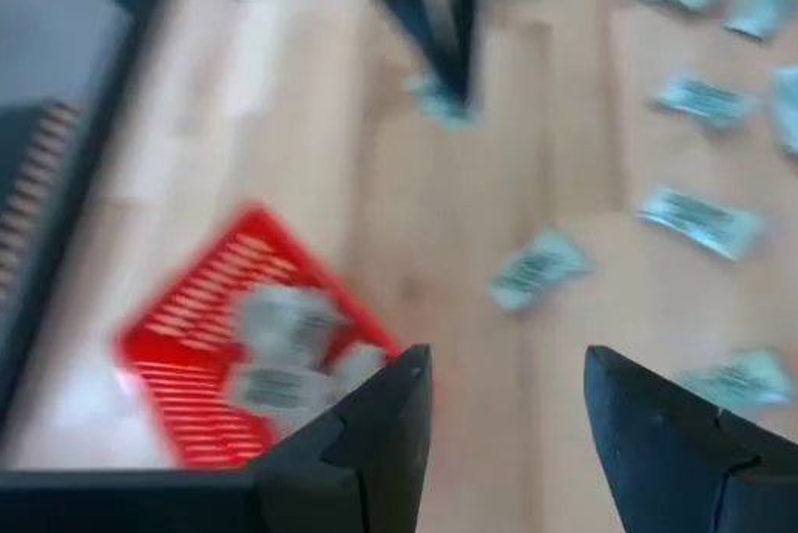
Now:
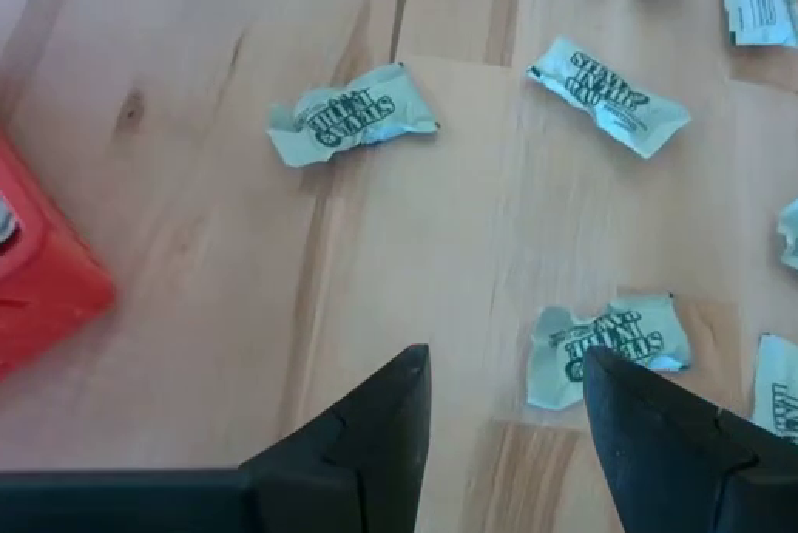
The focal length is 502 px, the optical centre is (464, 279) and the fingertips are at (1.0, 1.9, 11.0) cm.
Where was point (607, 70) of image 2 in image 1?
[694, 202]
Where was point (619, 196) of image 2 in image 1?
[722, 287]
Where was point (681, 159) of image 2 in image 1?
[766, 251]
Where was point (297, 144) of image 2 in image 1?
[507, 295]
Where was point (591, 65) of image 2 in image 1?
[683, 201]
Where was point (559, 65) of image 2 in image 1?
[660, 205]
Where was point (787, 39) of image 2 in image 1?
out of view
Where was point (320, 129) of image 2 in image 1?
[518, 281]
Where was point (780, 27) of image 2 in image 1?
out of view
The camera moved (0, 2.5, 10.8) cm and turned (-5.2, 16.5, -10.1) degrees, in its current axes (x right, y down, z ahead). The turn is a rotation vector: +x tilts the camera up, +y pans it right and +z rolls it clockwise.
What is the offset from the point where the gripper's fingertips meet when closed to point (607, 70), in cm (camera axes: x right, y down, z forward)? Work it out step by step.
In image 1: (694, 202)
Lens distortion: small
Without the rotation = (694, 202) rotated by (5.2, -16.5, 10.1) degrees = (551, 190)
Shift in y = 190 - 70 = 120 px
Pixels from centre = 190 - 279 = -89 px
Depth = (focal length × move down - pixels from centre × move ahead) / shift = (502 × 2.5 - (-89) × 10.8) / 120 = (1255 - (-961.2)) / 120 = 2216.2 / 120 = 18.5 cm
Right of the camera = (x - centre x) × depth / focal length = (607 - 464) × 18.5 / 502 = 5.3 cm
Down from the camera = (y - centre y) × depth / focal length = (70 - 279) × 18.5 / 502 = -7.7 cm
Offset = (right, down, depth) - fingertips = (5.3, -7.7, 18.5) - (1.0, 1.9, 11.0) = (4.3, -9.6, 7.5) cm
Between the fingers? no
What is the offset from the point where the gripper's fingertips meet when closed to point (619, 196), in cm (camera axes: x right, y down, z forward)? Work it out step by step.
In image 1: (722, 287)
Lens distortion: small
Without the rotation = (722, 287) rotated by (5.2, -16.5, 10.1) degrees = (558, 272)
Shift in y = 272 - 196 = 76 px
Pixels from centre = 272 - 279 = -7 px
Depth = (focal length × move down - pixels from centre × move ahead) / shift = (502 × 2.5 - (-7) × 10.8) / 76 = (1255 - (-75.6)) / 76 = 1330.6 / 76 = 17.5 cm
Right of the camera = (x - centre x) × depth / focal length = (619 - 464) × 17.5 / 502 = 5.4 cm
Down from the camera = (y - centre y) × depth / focal length = (196 - 279) × 17.5 / 502 = -2.9 cm
Offset = (right, down, depth) - fingertips = (5.4, -2.9, 17.5) - (1.0, 1.9, 11.0) = (4.4, -4.8, 6.5) cm
Between the fingers? no
